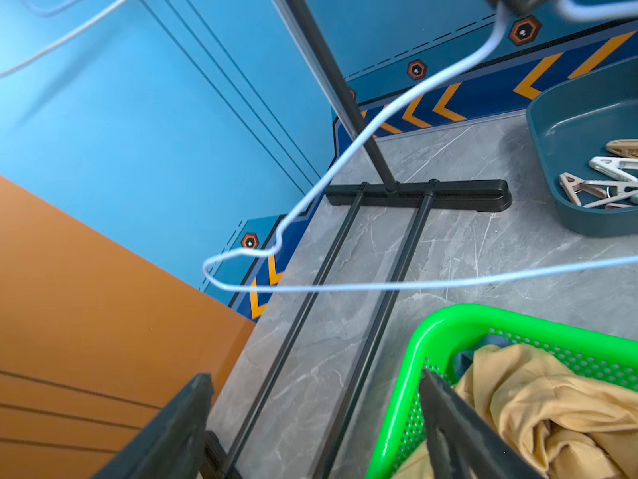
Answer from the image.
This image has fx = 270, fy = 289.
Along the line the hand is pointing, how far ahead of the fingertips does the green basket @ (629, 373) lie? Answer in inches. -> 3.1
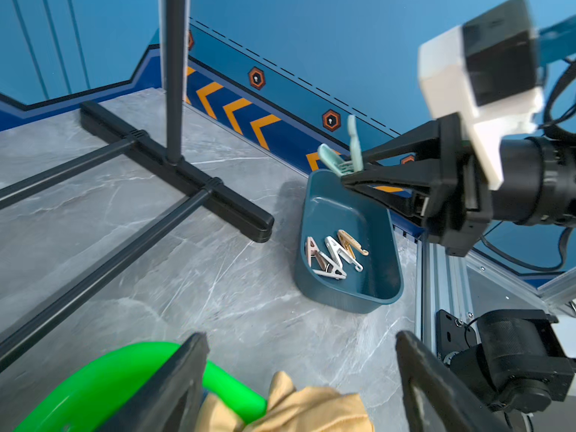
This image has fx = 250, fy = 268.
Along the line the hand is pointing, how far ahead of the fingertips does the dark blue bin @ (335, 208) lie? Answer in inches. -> 16.1
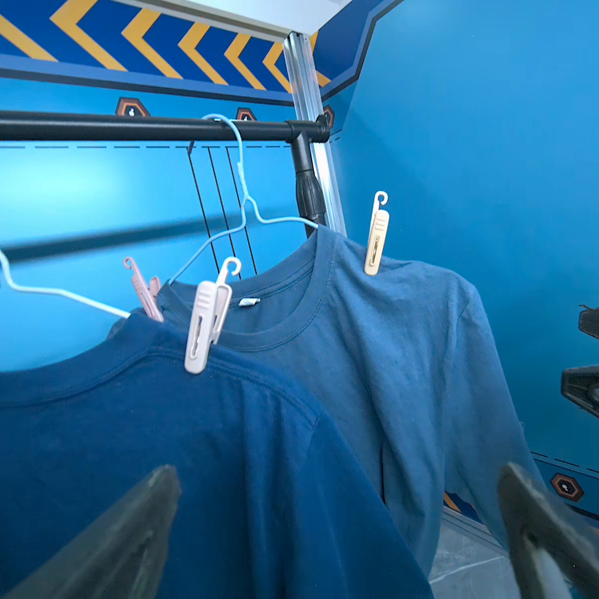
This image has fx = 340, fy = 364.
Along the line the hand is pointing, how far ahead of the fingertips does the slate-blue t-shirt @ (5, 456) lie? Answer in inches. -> 4.0
